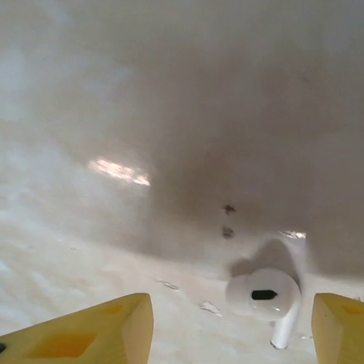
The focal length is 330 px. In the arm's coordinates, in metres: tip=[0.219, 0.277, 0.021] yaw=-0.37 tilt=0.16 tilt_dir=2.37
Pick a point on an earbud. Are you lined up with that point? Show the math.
Earbud: pixel (263, 296)
Spot straight below the gripper: (235, 292)
Offset right in the picture ≈ 0.009 m
Offset up in the picture ≈ 0.000 m
Picture right, in the arm's axes = (cos(yaw), sin(yaw)) = (cos(-0.37), sin(-0.37)) = (0.932, -0.362)
Picture up, in the arm's axes = (-sin(yaw), cos(yaw)) = (0.362, 0.932)
Move = offset right × picture right + offset up × picture up = 0.009 × (0.932, -0.362) + 0.000 × (0.362, 0.932) = (0.008, -0.003) m
New position = tip + move = (0.219, 0.277) + (0.008, -0.003) = (0.227, 0.274) m
Length of the move = √(0.008² + (-0.003)²) = 0.009 m
Lined up (within 0.02 m)? 0.009 < 0.02, so yes
